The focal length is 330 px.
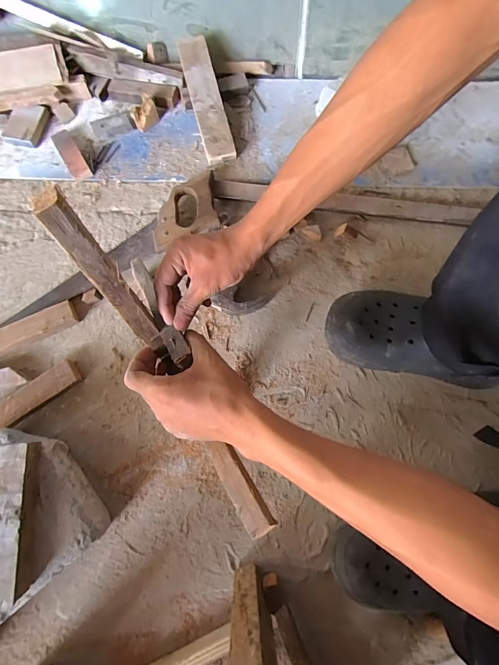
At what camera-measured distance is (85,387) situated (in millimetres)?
517

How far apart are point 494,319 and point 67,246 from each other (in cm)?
42.7

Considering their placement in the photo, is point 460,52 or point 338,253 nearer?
point 460,52

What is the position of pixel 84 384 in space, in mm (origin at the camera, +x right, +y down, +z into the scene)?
(-262, 82, 519)

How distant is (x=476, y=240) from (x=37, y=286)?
61.0 cm

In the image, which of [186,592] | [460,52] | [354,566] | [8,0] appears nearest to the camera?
[460,52]

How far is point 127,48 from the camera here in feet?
1.97

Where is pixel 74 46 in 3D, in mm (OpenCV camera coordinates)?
(-307, -500, 579)

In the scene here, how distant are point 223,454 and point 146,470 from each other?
22.0cm

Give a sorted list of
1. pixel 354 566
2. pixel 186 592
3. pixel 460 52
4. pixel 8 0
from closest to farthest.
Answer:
pixel 460 52 < pixel 354 566 < pixel 186 592 < pixel 8 0

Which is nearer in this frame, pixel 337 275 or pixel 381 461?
pixel 381 461

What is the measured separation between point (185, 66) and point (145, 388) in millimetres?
596

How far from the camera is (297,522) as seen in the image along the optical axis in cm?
47.7

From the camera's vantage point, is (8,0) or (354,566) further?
(8,0)

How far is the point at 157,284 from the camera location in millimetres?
348

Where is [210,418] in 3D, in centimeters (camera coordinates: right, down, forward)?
(-3.6, 7.9, 30.1)

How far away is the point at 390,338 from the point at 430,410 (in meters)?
0.14

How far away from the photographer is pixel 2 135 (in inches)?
23.62

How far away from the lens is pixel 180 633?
44.5 centimetres

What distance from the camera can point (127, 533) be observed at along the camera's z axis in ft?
1.55

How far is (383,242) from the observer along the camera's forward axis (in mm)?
578

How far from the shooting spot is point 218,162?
58.7 centimetres

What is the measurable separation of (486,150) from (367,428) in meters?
0.54
